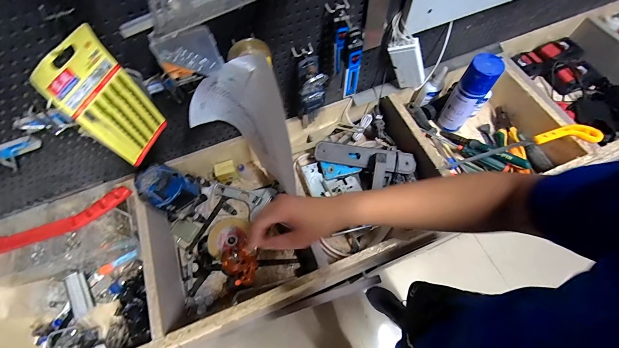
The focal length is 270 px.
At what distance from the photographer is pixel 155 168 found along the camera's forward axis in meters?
0.539

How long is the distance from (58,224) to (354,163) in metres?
0.614

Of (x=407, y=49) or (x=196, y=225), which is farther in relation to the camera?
(x=196, y=225)

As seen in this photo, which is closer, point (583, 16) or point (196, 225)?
point (196, 225)

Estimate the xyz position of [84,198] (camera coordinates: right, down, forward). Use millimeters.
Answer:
(-465, 50, 564)

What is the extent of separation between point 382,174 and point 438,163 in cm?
12.5

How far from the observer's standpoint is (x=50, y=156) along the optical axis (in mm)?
506

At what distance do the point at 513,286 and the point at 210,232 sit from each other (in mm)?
1398

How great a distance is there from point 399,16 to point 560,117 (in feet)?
1.492

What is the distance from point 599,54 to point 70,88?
3.933 feet

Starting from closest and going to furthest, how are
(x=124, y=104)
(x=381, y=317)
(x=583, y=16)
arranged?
(x=124, y=104) → (x=583, y=16) → (x=381, y=317)

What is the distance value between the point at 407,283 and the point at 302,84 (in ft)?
4.082

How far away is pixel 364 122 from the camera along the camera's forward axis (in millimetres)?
702

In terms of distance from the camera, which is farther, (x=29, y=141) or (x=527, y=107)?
(x=527, y=107)

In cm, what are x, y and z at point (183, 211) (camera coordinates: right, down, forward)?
(-27.7, 8.3, 59.7)

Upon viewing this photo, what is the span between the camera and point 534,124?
673 millimetres

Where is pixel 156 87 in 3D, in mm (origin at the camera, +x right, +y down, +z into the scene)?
(-246, -139, 439)

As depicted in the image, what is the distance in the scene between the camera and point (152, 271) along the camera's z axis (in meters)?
0.507

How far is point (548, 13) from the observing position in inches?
27.92

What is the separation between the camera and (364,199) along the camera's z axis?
0.394 m

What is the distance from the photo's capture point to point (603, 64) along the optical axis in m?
0.746

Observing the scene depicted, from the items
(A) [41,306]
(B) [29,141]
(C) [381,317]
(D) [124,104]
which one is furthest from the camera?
(C) [381,317]

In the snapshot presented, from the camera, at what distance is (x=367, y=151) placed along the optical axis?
641 mm
